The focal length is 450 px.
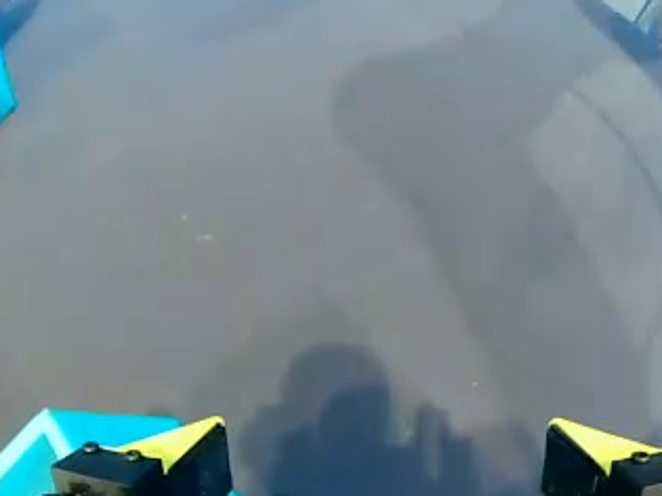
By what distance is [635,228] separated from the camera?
0.314m

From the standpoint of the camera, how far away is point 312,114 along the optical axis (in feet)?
1.212

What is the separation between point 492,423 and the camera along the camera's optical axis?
10.69 inches

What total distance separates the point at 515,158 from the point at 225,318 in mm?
263

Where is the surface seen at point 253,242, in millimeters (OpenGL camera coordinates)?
(-58, 4, -330)

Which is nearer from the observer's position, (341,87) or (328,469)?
(328,469)

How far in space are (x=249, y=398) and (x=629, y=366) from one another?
28.3 cm

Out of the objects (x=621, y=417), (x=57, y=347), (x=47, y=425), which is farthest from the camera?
(x=57, y=347)

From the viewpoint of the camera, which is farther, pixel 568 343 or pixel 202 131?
pixel 202 131

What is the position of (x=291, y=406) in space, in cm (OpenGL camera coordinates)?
(-2.9, -10.6, -28.6)

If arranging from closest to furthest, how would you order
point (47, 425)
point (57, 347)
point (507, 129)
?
point (47, 425), point (57, 347), point (507, 129)

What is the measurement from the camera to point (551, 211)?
32.4 cm

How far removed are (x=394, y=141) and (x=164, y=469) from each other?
0.316 meters

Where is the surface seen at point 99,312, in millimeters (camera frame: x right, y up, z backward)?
(-186, -49, -318)

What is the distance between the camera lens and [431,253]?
318 mm

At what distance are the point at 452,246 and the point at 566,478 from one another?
240 millimetres

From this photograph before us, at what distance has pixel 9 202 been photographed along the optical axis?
0.365m

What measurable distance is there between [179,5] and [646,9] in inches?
33.42

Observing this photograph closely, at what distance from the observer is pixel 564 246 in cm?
31.3

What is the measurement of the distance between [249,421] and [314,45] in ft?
1.105

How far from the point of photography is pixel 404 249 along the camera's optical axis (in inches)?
12.61

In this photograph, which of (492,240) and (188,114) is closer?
(492,240)

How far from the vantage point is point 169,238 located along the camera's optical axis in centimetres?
33.6
